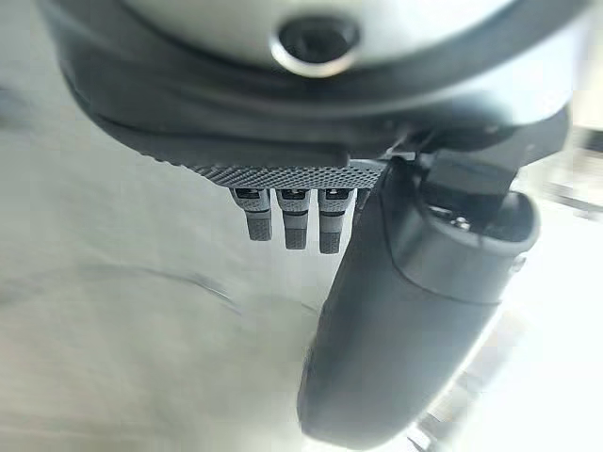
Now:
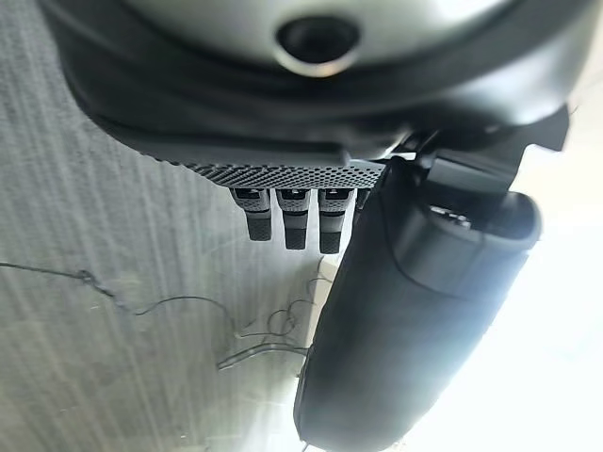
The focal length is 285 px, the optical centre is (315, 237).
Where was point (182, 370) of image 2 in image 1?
[269, 348]
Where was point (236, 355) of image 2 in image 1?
hidden
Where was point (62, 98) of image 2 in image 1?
hidden
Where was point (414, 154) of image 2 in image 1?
on the gripper
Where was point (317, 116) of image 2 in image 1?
on the gripper
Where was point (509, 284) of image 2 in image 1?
on the gripper
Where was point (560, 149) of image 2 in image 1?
on the gripper
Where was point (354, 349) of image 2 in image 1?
on the gripper
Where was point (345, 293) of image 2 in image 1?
on the gripper
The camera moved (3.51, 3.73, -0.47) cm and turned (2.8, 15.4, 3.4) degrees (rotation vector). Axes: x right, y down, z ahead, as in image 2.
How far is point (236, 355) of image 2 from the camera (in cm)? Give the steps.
Match in image 1: hidden, so can't triangulate
Depth ≈ 135.7 cm
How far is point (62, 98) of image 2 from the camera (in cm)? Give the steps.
Match in image 1: hidden, so can't triangulate
Depth ≈ 53.4 cm
